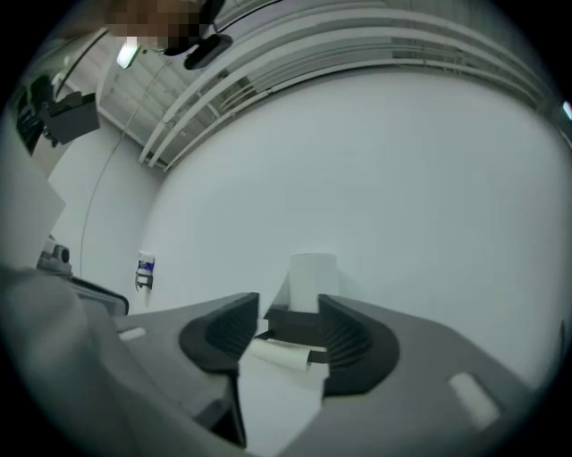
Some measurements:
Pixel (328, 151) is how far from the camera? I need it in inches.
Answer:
16.3
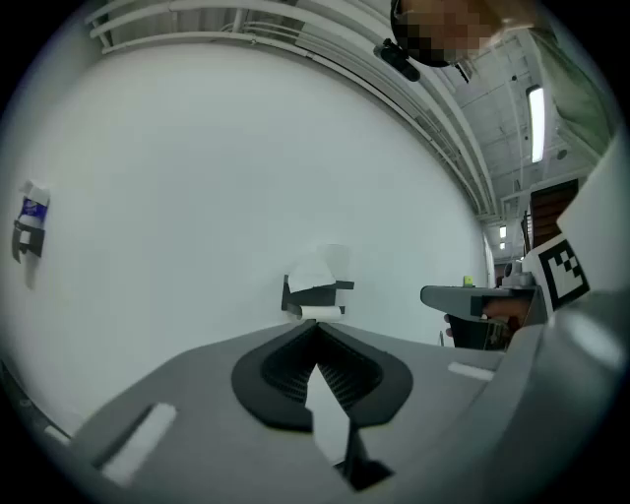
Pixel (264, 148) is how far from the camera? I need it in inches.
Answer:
17.0
